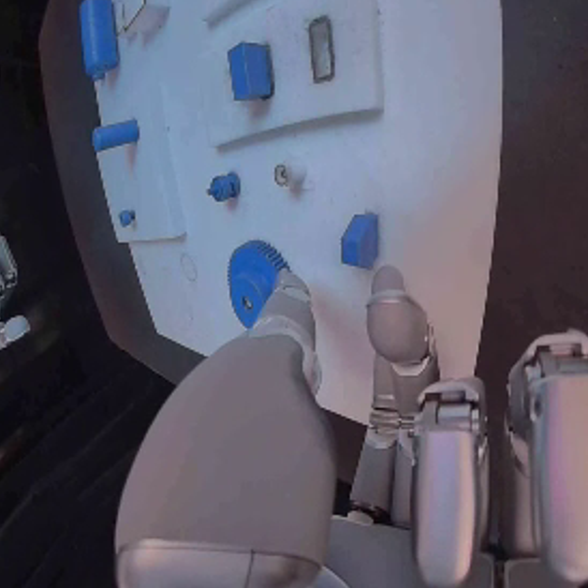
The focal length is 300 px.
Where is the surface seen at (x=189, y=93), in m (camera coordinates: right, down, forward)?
(-0.079, -0.119, 0.197)

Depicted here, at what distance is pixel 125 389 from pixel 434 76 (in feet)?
3.483

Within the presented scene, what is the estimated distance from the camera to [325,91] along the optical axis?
133 millimetres

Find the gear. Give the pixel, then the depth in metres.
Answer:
[260, 282], 0.193 metres

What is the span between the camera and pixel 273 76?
0.146 m

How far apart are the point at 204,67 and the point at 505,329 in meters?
0.222

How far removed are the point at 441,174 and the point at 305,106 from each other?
0.072 m

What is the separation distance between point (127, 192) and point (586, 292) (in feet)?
1.221

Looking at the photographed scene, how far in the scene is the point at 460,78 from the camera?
100mm

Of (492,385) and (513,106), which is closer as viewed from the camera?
(513,106)

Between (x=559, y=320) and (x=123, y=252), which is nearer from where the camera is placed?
(x=559, y=320)

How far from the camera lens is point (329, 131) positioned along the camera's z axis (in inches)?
5.80

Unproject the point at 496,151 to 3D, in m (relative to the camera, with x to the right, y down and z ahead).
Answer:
(0.083, -0.052, 0.101)

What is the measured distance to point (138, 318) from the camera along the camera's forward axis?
42.6 cm

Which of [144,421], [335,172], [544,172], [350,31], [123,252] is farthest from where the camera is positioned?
[144,421]

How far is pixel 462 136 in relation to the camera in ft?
0.355

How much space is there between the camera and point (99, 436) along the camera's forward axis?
731 millimetres

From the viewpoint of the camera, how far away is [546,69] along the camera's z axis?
0.078 meters
